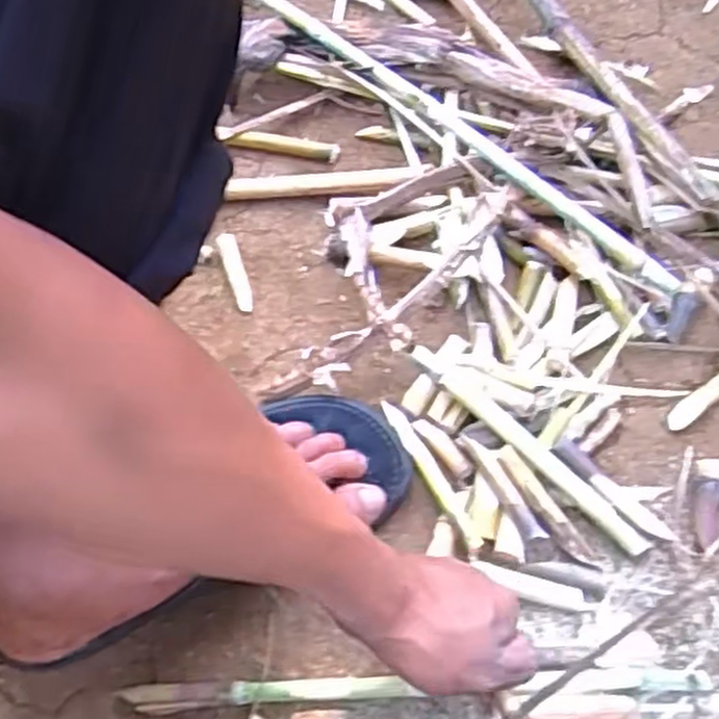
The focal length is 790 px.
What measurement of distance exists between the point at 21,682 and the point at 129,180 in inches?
14.79

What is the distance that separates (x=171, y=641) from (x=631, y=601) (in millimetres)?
300

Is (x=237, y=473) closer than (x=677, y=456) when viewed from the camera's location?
Yes

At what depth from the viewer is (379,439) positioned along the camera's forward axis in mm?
559

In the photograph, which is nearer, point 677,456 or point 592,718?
point 592,718

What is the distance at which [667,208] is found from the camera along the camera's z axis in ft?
2.017

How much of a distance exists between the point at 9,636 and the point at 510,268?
0.415 m

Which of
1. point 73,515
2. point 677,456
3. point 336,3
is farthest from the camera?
point 336,3

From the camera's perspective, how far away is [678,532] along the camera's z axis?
0.539 m

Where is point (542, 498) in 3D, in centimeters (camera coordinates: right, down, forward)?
(12.2, 9.1, 53.8)

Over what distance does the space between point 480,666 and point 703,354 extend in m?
0.298

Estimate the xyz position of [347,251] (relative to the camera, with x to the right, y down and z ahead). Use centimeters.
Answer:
(-0.9, -8.3, 59.8)

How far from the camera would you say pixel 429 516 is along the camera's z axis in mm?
558

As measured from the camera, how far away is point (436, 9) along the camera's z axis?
713 mm

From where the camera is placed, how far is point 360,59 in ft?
2.168

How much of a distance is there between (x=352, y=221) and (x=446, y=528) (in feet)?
0.780

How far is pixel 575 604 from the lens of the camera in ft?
1.708

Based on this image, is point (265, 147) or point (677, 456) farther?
point (265, 147)

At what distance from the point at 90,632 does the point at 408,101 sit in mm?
448

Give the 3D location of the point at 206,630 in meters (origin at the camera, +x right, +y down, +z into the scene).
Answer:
(-0.100, 0.175, 0.549)

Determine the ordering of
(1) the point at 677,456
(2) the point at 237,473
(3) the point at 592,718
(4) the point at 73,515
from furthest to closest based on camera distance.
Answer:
(1) the point at 677,456 → (3) the point at 592,718 → (2) the point at 237,473 → (4) the point at 73,515

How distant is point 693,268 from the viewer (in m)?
0.584

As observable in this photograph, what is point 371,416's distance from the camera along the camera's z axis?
0.567 metres
